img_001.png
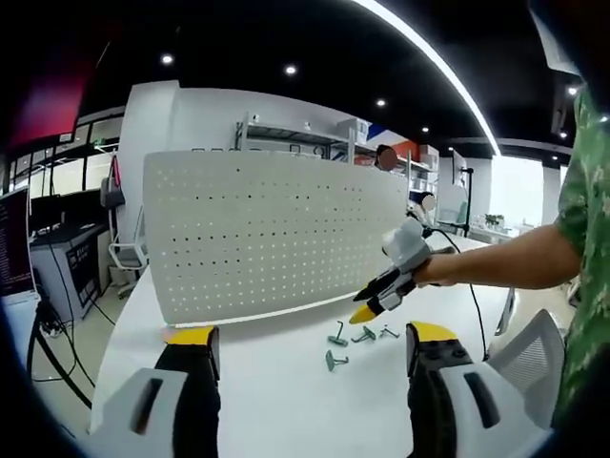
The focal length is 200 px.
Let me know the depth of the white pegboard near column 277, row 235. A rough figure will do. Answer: In camera coordinates, the white pegboard near column 277, row 235 has a depth of 425 mm.
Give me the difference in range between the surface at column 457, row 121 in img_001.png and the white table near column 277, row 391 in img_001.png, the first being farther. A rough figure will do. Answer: Subtracting the depth of the white table near column 277, row 391 in img_001.png from that of the surface at column 457, row 121 in img_001.png gives 2638 mm.
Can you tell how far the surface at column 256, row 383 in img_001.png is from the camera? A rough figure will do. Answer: Looking through the camera, the surface at column 256, row 383 in img_001.png is about 256 mm away.
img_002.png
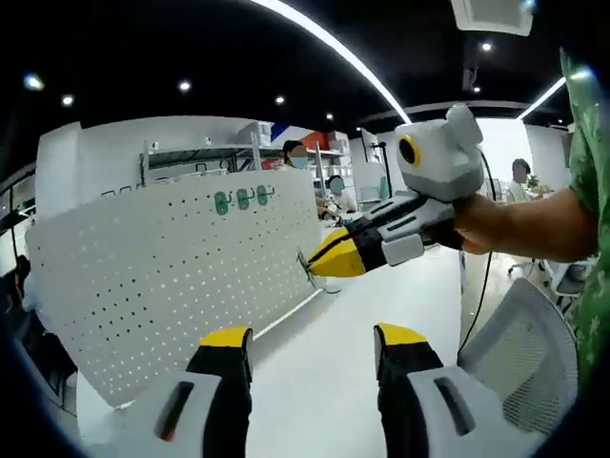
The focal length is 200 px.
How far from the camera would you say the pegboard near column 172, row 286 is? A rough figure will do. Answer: The pegboard near column 172, row 286 has a depth from the camera of 282 mm.
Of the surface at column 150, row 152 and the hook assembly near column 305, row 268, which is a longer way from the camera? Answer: Comparing how far the surface at column 150, row 152 and the hook assembly near column 305, row 268 are from the camera, the farther is the surface at column 150, row 152.
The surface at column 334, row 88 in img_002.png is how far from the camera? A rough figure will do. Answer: The range from the camera to the surface at column 334, row 88 in img_002.png is 3008 mm.
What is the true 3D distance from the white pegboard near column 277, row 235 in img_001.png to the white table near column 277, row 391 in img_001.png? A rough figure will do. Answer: The direct distance between the white pegboard near column 277, row 235 in img_001.png and the white table near column 277, row 391 in img_001.png works out to 306 mm.
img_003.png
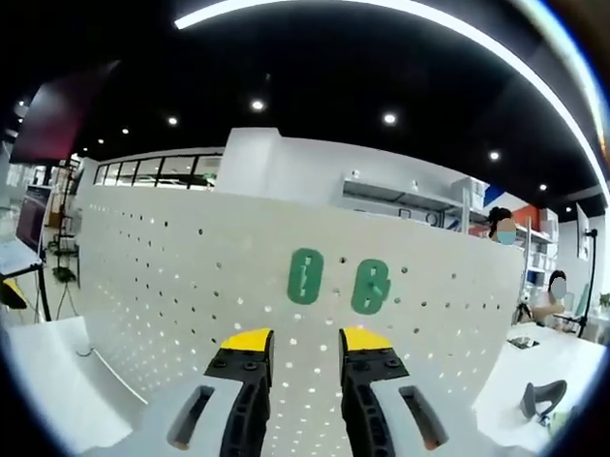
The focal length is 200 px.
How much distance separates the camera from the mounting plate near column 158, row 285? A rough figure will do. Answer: The depth of the mounting plate near column 158, row 285 is 178 mm.
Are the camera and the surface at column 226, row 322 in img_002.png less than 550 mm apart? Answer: Yes
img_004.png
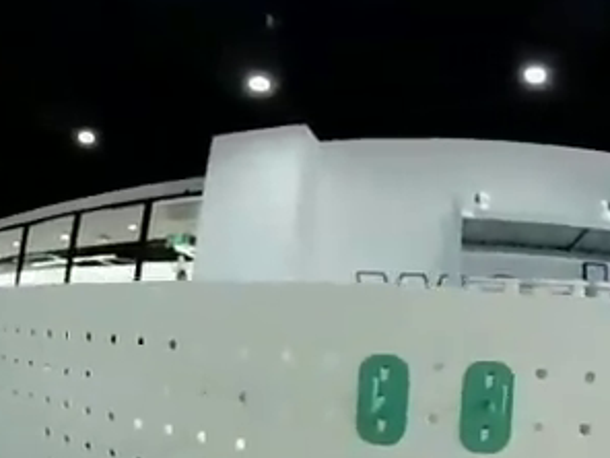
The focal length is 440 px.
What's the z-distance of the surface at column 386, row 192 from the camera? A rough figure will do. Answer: The surface at column 386, row 192 is at a depth of 2858 mm.
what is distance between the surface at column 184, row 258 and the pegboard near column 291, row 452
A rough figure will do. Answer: The vector from the surface at column 184, row 258 to the pegboard near column 291, row 452 has a length of 3589 mm.
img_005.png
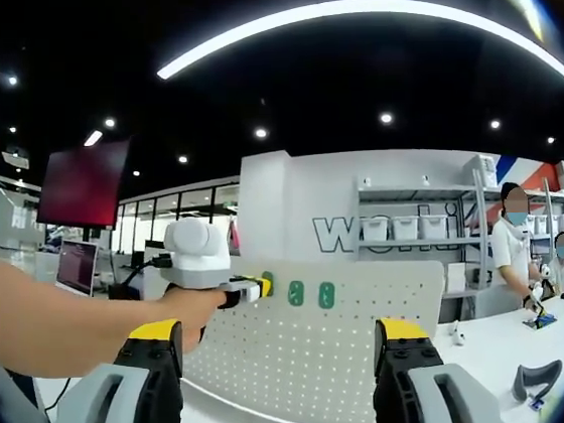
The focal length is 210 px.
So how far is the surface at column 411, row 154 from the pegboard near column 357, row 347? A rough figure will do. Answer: A straight line from the surface at column 411, row 154 to the pegboard near column 357, row 347 would be 3000 mm long.
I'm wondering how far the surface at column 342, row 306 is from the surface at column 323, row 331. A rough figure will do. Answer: distance from the surface at column 323, row 331 to the surface at column 342, row 306 is roughly 55 mm
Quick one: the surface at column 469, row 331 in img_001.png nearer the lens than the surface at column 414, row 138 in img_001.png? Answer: Yes
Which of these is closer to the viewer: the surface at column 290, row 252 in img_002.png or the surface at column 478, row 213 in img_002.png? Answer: Of the surface at column 290, row 252 in img_002.png and the surface at column 478, row 213 in img_002.png, nearest the camera position is the surface at column 478, row 213 in img_002.png.
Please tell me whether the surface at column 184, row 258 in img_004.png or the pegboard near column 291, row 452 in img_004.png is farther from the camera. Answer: Depth comparison of the surface at column 184, row 258 in img_004.png and the pegboard near column 291, row 452 in img_004.png: the farther is the surface at column 184, row 258 in img_004.png.
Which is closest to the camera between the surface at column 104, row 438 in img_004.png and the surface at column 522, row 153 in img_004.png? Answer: In the comparison between the surface at column 104, row 438 in img_004.png and the surface at column 522, row 153 in img_004.png, the closer to the camera is the surface at column 104, row 438 in img_004.png.
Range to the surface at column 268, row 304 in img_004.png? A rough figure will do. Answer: The z-distance from the camera to the surface at column 268, row 304 in img_004.png is 233 mm.
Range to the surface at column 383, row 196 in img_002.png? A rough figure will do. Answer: The surface at column 383, row 196 in img_002.png appears at a camera distance of 2092 mm.
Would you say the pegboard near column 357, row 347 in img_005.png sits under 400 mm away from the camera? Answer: Yes
